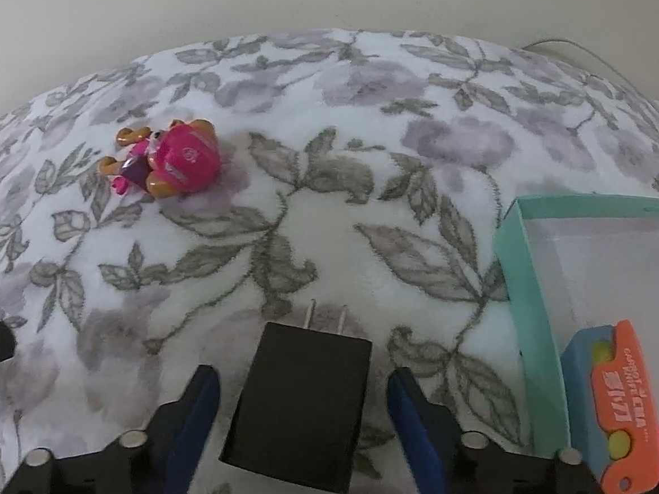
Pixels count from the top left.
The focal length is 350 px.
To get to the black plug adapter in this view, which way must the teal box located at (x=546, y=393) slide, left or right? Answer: Left
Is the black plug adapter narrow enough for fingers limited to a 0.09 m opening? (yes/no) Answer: Yes
